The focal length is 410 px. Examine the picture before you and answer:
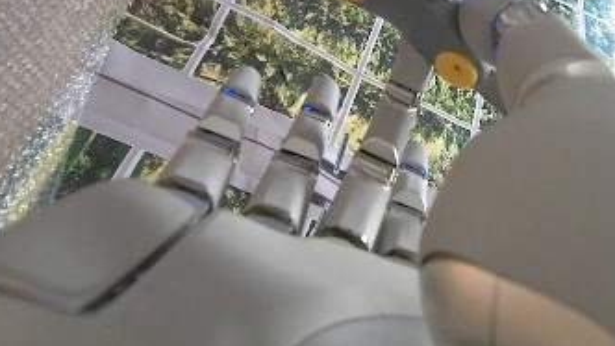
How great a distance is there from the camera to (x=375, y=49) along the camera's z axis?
615 mm

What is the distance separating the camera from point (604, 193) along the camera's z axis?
0.046 meters

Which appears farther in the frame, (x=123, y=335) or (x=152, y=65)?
(x=152, y=65)

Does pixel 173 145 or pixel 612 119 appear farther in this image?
pixel 173 145

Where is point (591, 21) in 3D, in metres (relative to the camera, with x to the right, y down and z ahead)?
(0.600, -0.297, 0.745)

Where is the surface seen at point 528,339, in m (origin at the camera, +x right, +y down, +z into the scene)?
(0.027, 0.019, 0.046)

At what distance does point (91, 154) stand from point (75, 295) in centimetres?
48.0

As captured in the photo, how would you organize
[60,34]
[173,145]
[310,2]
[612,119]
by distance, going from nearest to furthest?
[612,119], [60,34], [173,145], [310,2]

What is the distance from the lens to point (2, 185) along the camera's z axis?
467mm

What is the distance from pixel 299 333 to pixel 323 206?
459mm

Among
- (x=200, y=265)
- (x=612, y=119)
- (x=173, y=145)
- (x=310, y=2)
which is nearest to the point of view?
(x=612, y=119)

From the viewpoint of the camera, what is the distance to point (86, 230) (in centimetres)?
7.3

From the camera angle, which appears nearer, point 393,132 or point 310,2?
point 393,132

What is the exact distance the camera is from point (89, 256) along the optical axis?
0.231 feet

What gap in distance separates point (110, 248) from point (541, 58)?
8.2 centimetres

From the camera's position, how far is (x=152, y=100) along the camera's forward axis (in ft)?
1.740

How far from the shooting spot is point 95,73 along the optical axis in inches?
20.70

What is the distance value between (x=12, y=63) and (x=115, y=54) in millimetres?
147

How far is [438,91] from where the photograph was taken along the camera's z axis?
1.992 feet

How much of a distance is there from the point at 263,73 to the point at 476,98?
1.080ft

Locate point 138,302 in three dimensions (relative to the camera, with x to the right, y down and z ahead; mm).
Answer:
(-23, 16, 66)

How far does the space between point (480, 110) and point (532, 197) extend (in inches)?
24.33

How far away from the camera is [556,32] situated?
77 mm
